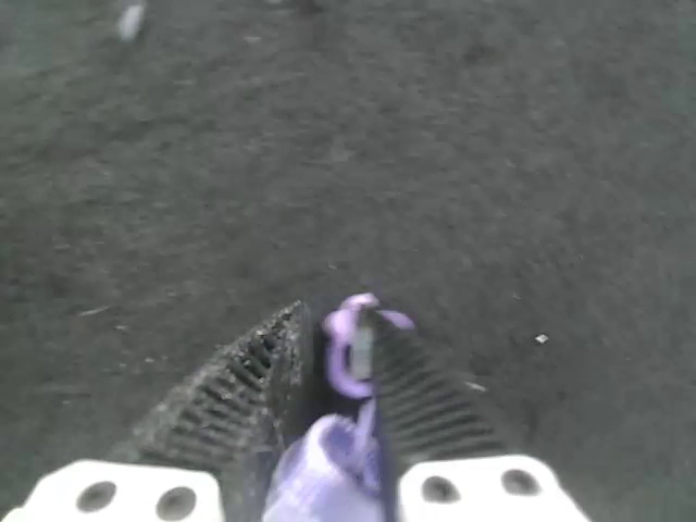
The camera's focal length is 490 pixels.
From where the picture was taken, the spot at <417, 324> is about 15 cm away.
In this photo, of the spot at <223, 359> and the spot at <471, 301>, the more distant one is the spot at <471, 301>.
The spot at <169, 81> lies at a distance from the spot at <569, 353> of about 15 cm.
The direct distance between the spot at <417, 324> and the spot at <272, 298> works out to 5 cm.
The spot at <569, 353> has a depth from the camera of 16 cm.
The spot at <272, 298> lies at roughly 15 cm from the camera.
